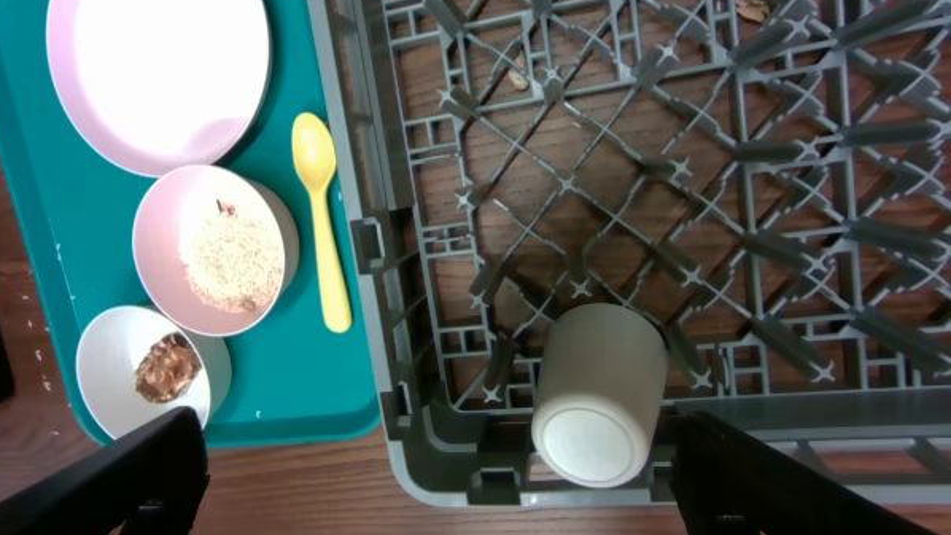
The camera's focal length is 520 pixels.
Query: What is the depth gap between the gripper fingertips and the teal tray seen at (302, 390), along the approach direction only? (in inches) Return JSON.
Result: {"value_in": 10.0}
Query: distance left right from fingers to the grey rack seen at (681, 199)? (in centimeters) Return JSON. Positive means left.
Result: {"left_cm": -15.0}
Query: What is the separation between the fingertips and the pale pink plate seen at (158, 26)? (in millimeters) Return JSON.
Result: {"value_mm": 408}
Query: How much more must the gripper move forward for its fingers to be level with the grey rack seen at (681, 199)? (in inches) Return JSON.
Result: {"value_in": 9.1}
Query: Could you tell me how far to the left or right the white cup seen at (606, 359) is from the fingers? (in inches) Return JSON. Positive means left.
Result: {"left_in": -3.4}
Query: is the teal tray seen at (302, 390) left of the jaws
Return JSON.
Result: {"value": true}
